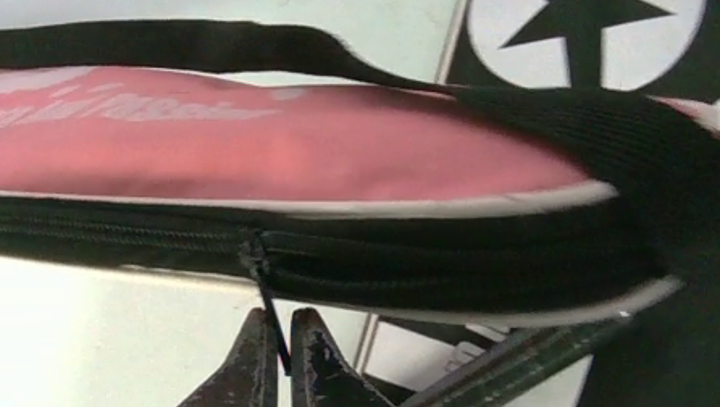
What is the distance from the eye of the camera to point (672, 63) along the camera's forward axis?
330 mm

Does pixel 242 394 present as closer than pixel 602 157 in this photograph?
Yes

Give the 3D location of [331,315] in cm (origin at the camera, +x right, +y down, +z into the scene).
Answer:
(-1.6, 6.2, 38.4)

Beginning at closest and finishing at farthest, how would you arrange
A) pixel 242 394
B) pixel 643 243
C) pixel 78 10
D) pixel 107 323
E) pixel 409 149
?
pixel 242 394, pixel 643 243, pixel 409 149, pixel 107 323, pixel 78 10

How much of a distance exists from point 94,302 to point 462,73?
281mm

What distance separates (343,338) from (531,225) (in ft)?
0.867

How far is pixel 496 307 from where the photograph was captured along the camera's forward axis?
12.8 centimetres

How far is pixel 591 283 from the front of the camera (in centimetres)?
12.5

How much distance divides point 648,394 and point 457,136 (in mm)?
212

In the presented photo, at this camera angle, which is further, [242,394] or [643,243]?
[643,243]

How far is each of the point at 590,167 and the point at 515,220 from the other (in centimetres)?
1.9

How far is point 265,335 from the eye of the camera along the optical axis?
12.0cm

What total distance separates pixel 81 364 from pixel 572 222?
1.338ft

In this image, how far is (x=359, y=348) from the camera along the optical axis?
36.9cm

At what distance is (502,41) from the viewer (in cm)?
36.0

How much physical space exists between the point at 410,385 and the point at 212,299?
0.138m

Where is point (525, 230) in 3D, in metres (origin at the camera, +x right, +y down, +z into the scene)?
(0.029, 0.005, 0.127)

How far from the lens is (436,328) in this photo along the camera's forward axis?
35.2 cm

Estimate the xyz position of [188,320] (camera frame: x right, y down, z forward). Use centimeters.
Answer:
(-10.7, 7.3, 42.2)

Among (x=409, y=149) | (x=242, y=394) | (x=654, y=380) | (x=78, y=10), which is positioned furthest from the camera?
(x=78, y=10)

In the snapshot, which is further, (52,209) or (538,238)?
(52,209)

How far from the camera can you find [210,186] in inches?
6.32

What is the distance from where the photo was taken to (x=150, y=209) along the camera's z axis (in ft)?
0.504
